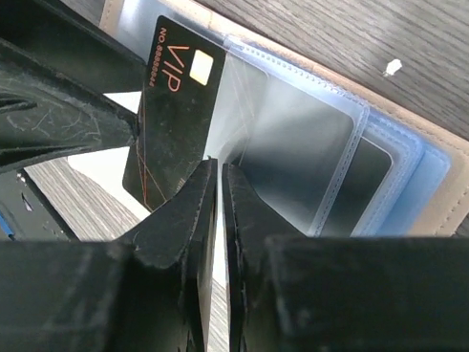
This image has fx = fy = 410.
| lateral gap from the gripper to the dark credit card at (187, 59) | left: 0.011 m |
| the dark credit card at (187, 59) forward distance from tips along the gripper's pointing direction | 0.035 m |
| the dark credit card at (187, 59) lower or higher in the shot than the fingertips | higher |
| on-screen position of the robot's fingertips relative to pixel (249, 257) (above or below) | above |
